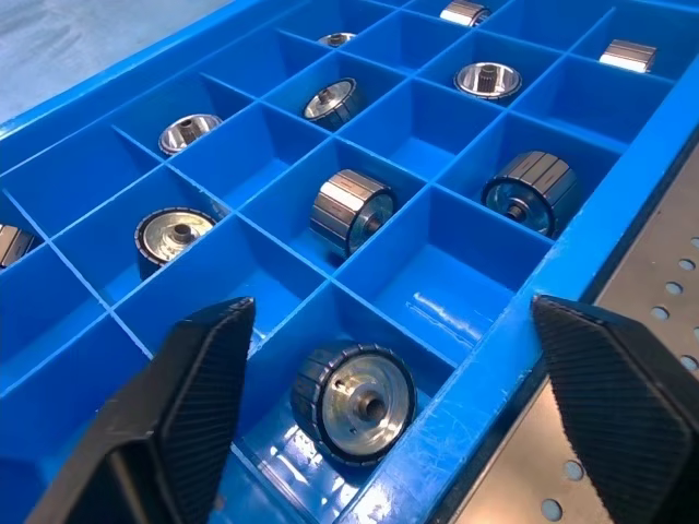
Operator: Find a roller and give the pixel. (Use "none" if it's out of view.)
Robot: 356,402
Operator: For this image, determine the depth of the surface at 301,266.
Robot: 15.1 cm, roughly.
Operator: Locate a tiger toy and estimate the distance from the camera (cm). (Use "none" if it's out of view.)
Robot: none
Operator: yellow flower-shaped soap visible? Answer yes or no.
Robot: No
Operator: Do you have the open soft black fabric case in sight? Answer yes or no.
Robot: No
